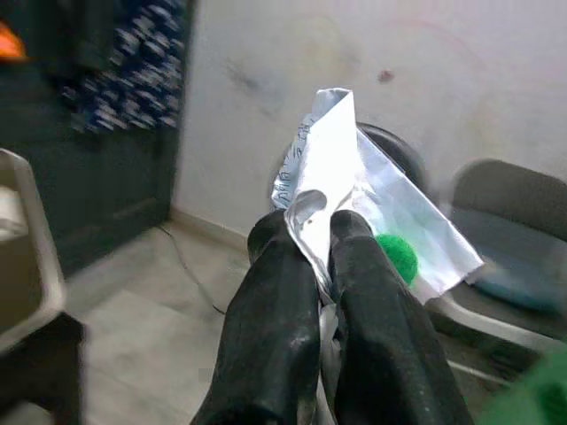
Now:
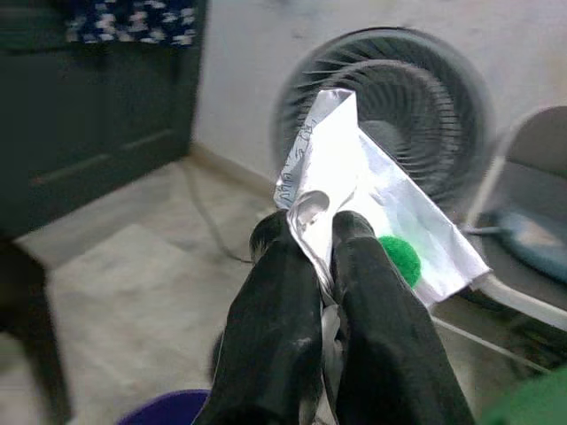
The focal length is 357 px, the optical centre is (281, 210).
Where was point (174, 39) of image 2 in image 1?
[160, 119]
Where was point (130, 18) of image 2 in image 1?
[123, 106]
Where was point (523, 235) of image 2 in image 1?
hidden
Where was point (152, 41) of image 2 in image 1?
[141, 123]
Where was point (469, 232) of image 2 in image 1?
hidden
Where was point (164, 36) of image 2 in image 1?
[151, 119]
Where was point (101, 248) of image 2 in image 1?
[96, 315]
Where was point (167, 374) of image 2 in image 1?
out of view
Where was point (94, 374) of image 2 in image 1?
out of view
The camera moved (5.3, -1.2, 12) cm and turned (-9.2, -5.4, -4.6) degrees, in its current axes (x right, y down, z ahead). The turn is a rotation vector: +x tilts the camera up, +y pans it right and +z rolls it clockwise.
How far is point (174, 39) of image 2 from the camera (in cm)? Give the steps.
Same point in image 1: (160, 119)
Lens distortion: small
With the camera's turn undone = (160, 119) rotated by (9.2, 5.4, 4.6) degrees = (201, 50)
Shift in x = 201 - 174 = 27 px
Pixels from centre = 201 - 281 = -80 px
Depth = (focal length * move right - pixels from centre * move ahead) / shift = (357 * 5.3 - (-80) * 12) / 27 = (1892.1 - (-960)) / 27 = 2852.1 / 27 = 105.6 cm
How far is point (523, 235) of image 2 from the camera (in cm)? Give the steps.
Same point in image 1: hidden, so can't triangulate
Estimated depth ≈ 86.5 cm
